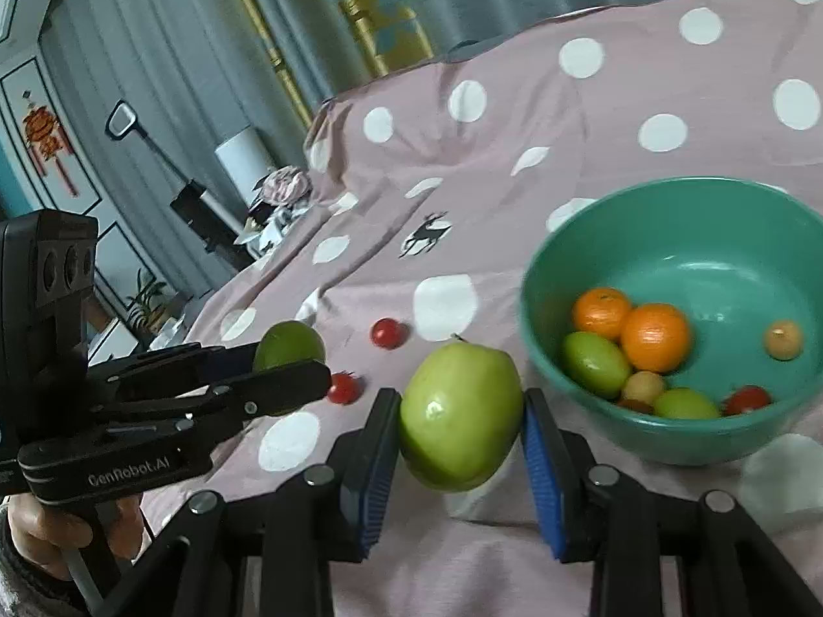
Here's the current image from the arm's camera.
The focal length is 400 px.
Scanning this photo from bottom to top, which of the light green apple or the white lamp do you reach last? the white lamp
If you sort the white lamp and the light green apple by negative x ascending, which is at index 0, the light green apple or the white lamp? the light green apple
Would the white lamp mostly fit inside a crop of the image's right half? no
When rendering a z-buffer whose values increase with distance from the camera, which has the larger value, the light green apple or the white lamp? the white lamp
